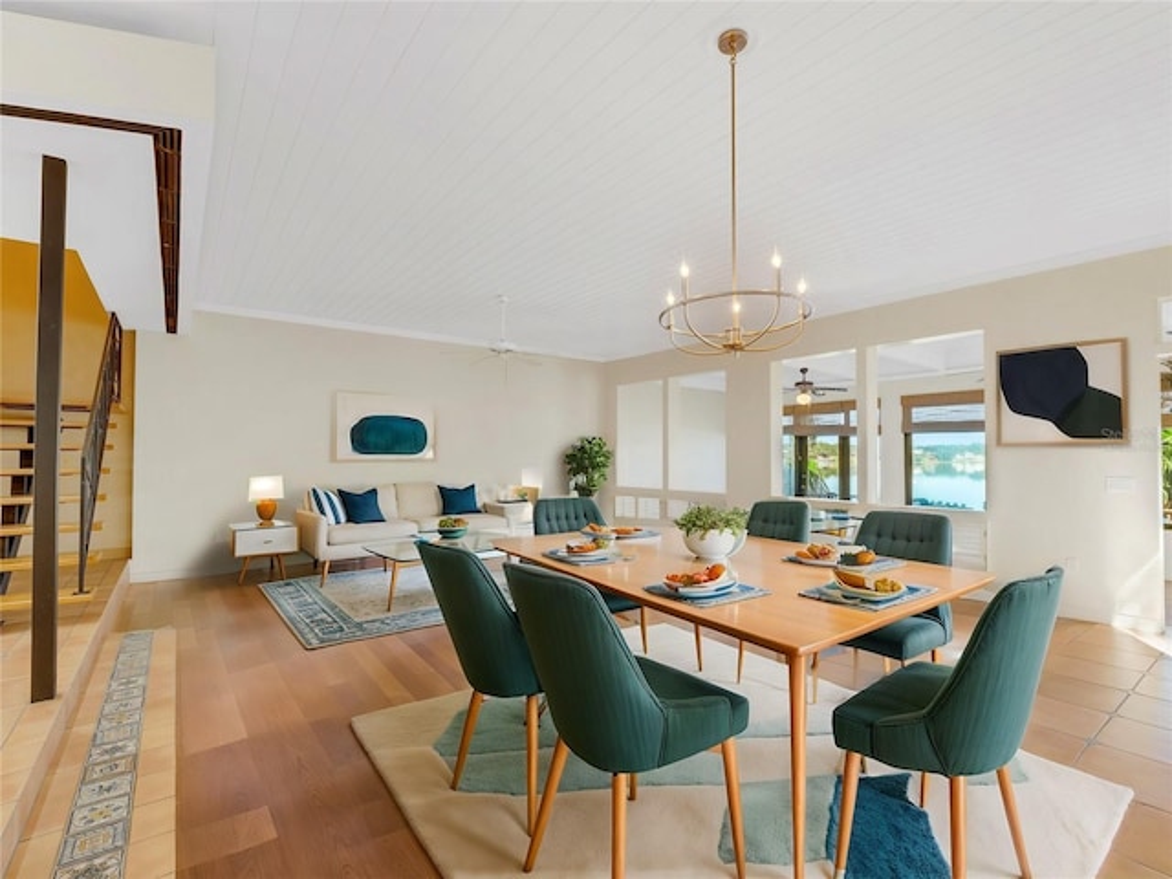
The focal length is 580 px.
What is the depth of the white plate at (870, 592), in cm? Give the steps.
Endpoints: (840, 593), (906, 587)
True span ≈ 20.1 cm
Span in the image = √((906 − 840)² + (593 − 587)²) = 66 px
Distance = focal length × true span ÷ span in the image = 580 × 20.1 ÷ 66 = 176.6 cm
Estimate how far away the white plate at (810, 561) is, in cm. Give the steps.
Endpoints: (783, 560), (837, 563)
True span ≈ 21.4 cm
Span in the image = √((837 − 783)² + (563 − 560)²) = 54 px
Distance = focal length × true span ÷ span in the image = 580 × 21.4 ÷ 54 = 229.9 cm
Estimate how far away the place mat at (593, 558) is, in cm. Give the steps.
Endpoints: (543, 554), (632, 558)
True span ≈ 37.2 cm
Span in the image = √((632 − 543)² + (558 − 554)²) = 89 px
Distance = focal length × true span ÷ span in the image = 580 × 37.2 ÷ 89 = 242.4 cm
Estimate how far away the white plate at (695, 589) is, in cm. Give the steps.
Endpoints: (665, 589), (736, 584)
True span ≈ 22.6 cm
Span in the image = √((736 − 665)² + (589 − 584)²) = 71 px
Distance = focal length × true span ÷ span in the image = 580 × 22.6 ÷ 71 = 184.6 cm
